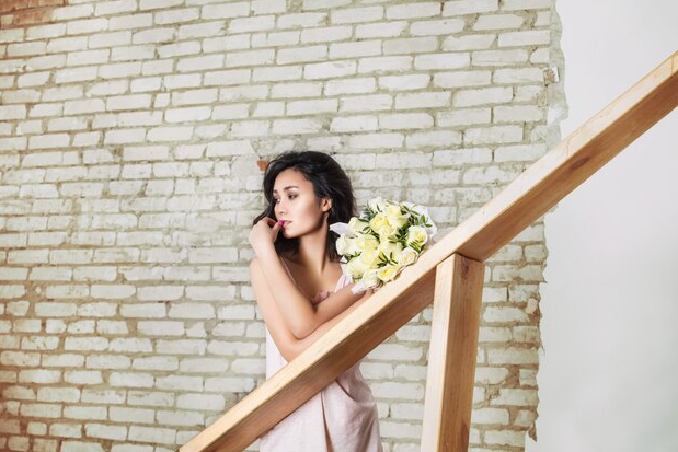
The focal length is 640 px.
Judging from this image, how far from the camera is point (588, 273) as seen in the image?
8.62ft

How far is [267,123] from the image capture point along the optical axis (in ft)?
10.2

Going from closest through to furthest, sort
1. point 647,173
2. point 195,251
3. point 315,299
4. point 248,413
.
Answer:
point 248,413 → point 315,299 → point 647,173 → point 195,251

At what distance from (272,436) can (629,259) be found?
166 cm

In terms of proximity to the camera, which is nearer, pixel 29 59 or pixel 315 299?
pixel 315 299

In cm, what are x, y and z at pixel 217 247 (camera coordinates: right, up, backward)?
(-58, -11, -308)

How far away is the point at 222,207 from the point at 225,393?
0.88m

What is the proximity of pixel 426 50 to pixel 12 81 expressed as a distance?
229 centimetres

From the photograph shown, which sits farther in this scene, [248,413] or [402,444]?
[402,444]

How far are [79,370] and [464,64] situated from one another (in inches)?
93.8

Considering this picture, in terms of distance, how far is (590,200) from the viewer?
8.69 ft

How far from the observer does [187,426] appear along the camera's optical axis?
302 centimetres

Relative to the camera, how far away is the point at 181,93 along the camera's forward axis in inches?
128

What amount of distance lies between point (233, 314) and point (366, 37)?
1.44 m

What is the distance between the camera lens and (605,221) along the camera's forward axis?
262 cm

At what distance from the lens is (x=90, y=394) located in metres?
3.17

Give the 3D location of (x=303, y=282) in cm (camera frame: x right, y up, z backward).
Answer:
(-11, -19, -210)

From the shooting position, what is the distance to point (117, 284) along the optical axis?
10.5 feet

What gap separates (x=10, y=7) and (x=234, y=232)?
1931 millimetres

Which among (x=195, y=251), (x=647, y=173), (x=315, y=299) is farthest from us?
(x=195, y=251)

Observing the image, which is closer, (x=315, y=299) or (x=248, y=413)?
(x=248, y=413)

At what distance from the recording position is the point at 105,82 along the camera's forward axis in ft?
11.1

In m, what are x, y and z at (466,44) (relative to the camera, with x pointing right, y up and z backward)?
(0.57, 0.82, -2.88)
